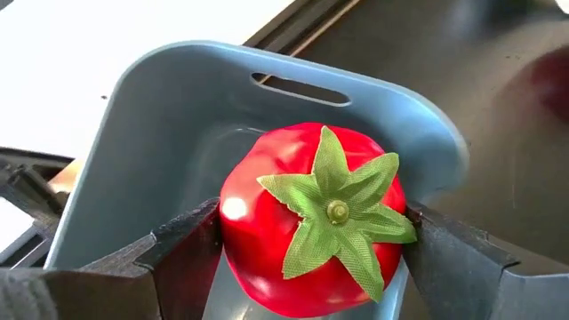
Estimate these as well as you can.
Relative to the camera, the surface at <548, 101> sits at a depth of 18.6 centimeters.
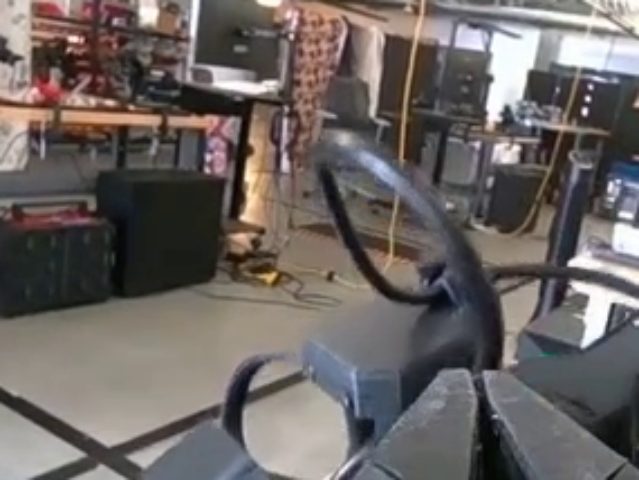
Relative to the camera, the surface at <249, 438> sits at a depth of 241.3 centimeters.
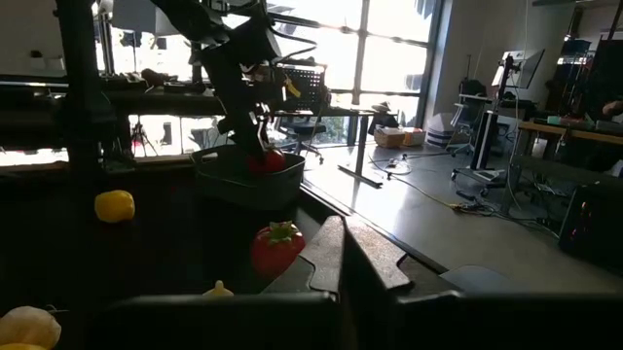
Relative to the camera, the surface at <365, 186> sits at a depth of 337.7 centimeters.
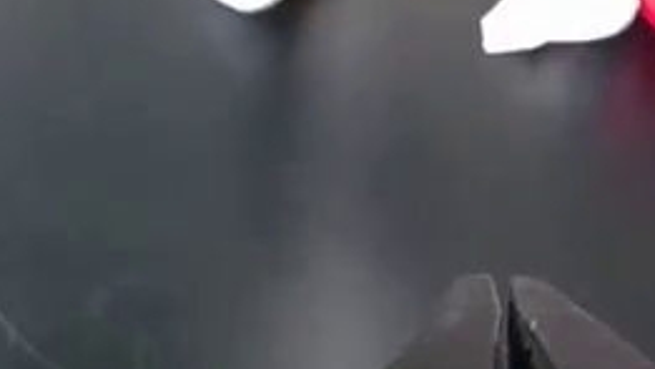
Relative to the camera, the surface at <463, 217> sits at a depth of 27.9 centimeters.
